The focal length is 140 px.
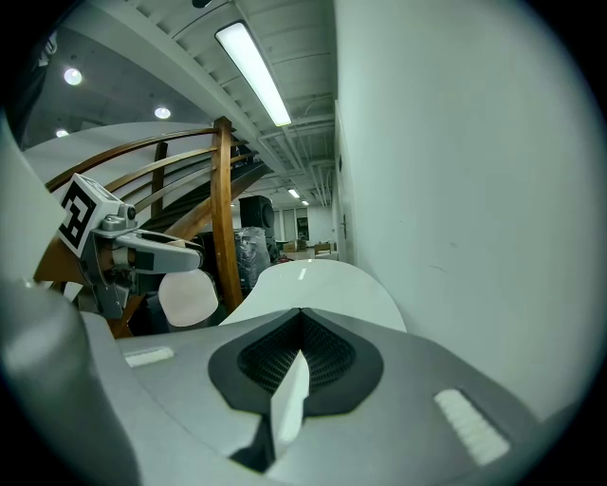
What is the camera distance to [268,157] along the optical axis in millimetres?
2158

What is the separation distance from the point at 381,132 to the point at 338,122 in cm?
108.1

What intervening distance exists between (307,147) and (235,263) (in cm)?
197.7

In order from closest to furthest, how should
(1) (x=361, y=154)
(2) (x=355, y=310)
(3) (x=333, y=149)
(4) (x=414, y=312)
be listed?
(4) (x=414, y=312) < (2) (x=355, y=310) < (1) (x=361, y=154) < (3) (x=333, y=149)

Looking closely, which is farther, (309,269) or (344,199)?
(344,199)

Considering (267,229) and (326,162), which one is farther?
(267,229)

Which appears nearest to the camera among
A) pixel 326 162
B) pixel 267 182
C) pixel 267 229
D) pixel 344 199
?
pixel 344 199

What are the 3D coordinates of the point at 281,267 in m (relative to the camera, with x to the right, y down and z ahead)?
(-0.154, 0.167, 0.951)

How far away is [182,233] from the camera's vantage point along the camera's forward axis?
95.5 centimetres

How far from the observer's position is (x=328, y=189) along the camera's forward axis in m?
3.28

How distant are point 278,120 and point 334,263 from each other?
151.2 cm

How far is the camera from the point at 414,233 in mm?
289

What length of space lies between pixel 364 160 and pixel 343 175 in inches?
34.38

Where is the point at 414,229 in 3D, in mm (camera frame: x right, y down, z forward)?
(258, -30, 287)

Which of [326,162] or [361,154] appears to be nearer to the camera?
[361,154]

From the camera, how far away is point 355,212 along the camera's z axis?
99.3 cm

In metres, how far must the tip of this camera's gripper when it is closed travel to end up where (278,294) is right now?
0.48

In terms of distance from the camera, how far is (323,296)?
505 millimetres

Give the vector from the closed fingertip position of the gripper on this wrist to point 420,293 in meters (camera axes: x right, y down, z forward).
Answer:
(0.268, 0.063, 0.155)

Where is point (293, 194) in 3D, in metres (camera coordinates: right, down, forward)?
(-0.247, -1.124, 3.253)

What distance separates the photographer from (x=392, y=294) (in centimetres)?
42.0

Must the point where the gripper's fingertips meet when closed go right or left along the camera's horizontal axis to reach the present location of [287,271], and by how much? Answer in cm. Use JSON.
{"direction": "left", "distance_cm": 9.2}

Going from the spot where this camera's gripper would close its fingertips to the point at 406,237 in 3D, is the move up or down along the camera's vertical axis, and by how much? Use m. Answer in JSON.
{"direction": "up", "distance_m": 0.065}

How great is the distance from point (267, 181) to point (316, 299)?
10.524 ft

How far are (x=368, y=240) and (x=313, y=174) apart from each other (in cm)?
240.0

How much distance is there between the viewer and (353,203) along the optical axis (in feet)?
3.29

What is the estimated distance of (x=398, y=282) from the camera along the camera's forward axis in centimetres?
37.8
